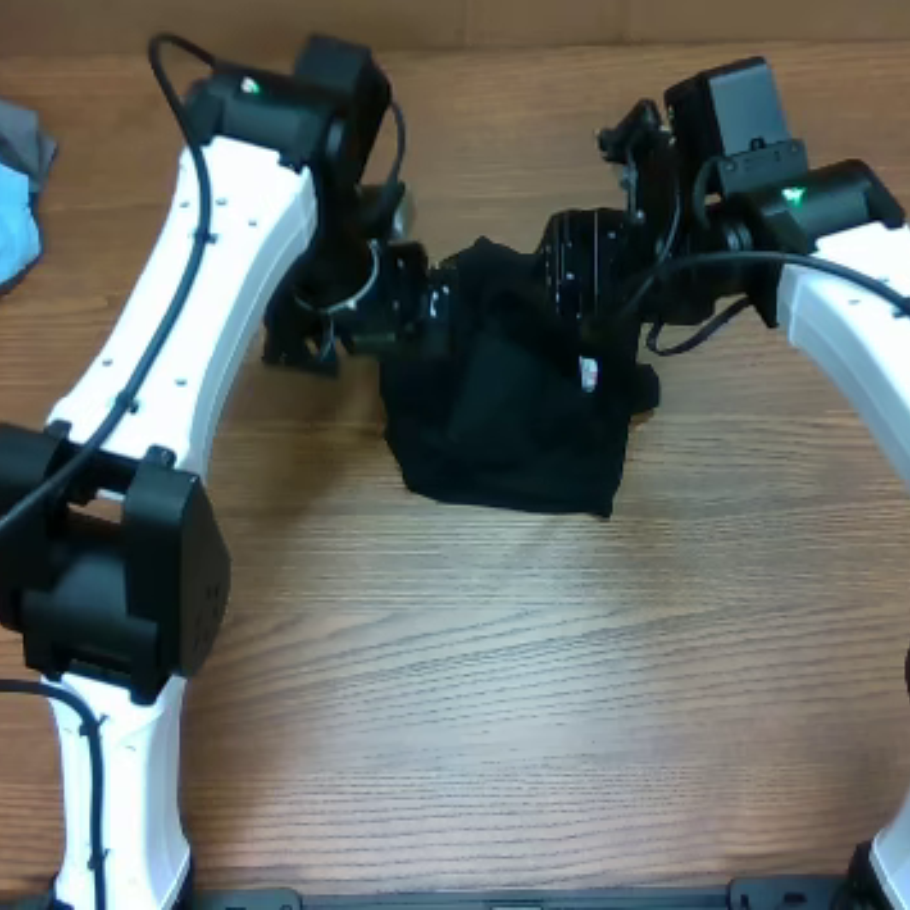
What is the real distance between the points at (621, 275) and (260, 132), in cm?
26.5
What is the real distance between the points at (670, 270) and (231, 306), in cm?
29.4
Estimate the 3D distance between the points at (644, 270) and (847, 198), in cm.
16.3
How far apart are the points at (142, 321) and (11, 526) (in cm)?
10.6
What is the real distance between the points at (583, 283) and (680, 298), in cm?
6.4
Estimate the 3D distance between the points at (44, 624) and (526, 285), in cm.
41.2
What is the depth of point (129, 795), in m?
0.600
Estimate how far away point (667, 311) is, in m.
0.764
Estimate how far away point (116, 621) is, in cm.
52.7
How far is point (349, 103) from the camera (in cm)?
61.6
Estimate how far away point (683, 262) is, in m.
0.711
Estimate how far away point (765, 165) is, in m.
0.645
